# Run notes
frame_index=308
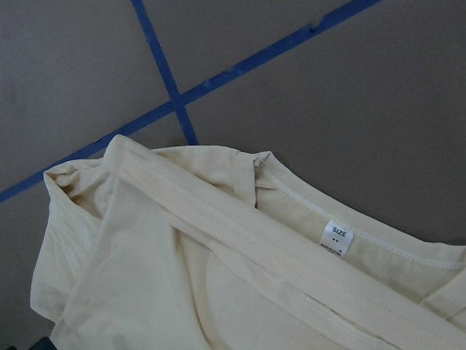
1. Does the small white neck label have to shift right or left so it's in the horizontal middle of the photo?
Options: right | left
left
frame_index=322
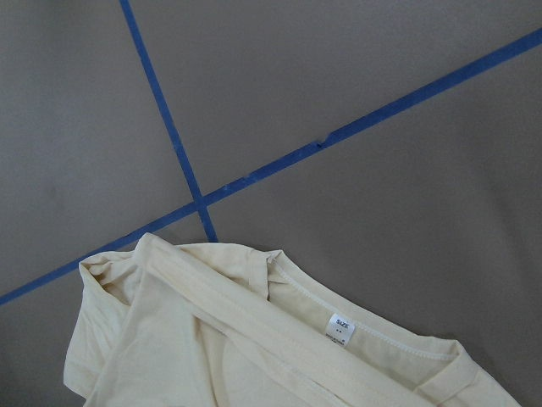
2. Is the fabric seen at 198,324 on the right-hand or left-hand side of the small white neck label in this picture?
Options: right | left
left
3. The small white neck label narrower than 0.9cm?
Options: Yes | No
No
